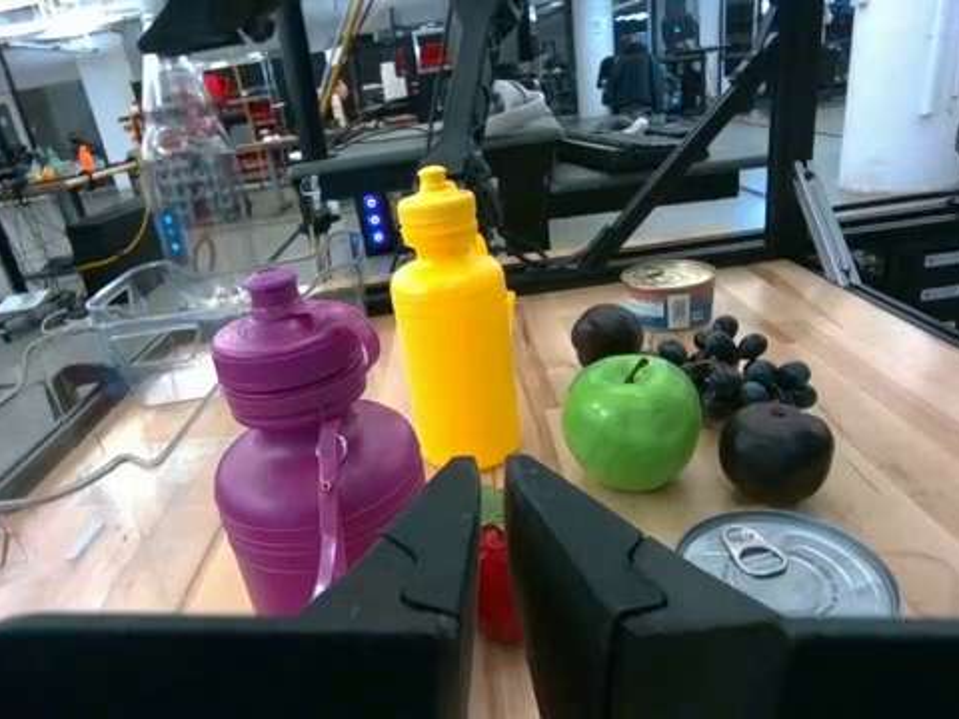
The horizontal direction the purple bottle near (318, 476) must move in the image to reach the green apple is right.
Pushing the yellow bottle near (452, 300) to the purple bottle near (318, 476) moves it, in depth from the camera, closer
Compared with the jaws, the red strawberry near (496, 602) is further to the right in the image.
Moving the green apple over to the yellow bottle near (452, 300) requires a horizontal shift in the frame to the left.
